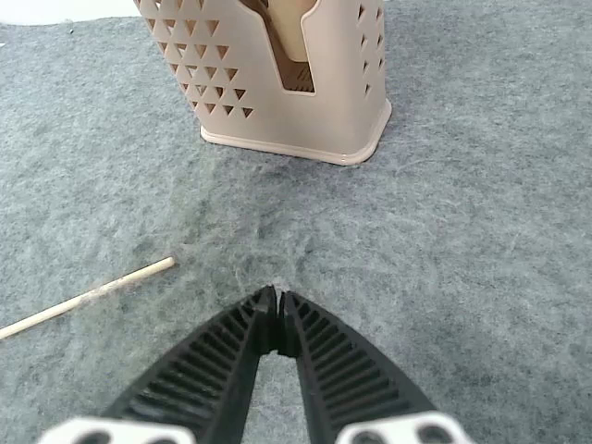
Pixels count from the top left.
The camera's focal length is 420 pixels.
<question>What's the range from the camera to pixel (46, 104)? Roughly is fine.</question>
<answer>16 in</answer>
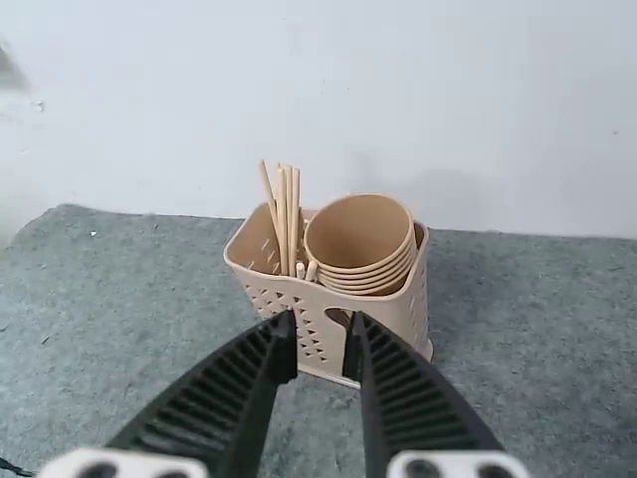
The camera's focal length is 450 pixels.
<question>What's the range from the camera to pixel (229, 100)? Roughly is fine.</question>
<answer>20 in</answer>
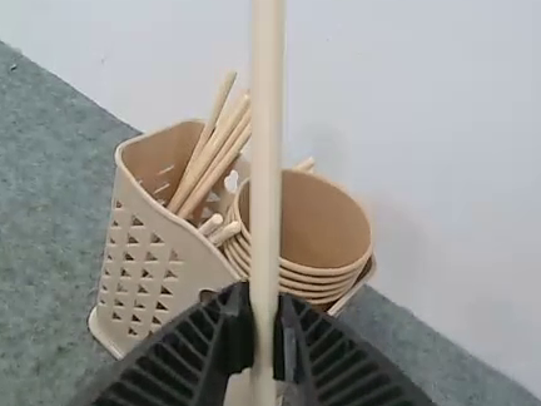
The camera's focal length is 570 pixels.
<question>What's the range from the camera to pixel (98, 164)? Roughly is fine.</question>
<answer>22 in</answer>
